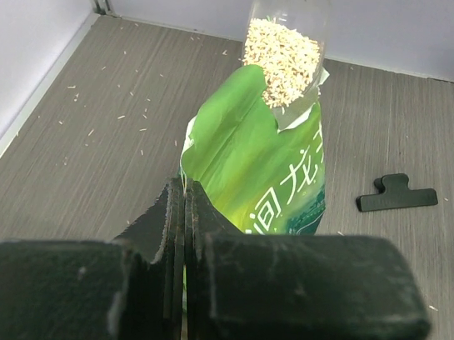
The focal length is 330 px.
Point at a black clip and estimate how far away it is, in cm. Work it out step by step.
Position in the image: (396, 195)
Edges: (394, 174), (397, 207)
Size in pixels = √((397 − 394)² + (207 − 174)²) = 33 px
Real size ≈ 4.3 cm
Depth = focal length × real size / size in pixels = 330 × 4.3 / 33 = 43.0 cm
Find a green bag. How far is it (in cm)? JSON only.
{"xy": [259, 172], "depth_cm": 21.4}
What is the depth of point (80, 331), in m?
0.03
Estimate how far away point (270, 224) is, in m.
0.25
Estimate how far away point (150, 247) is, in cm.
7.3
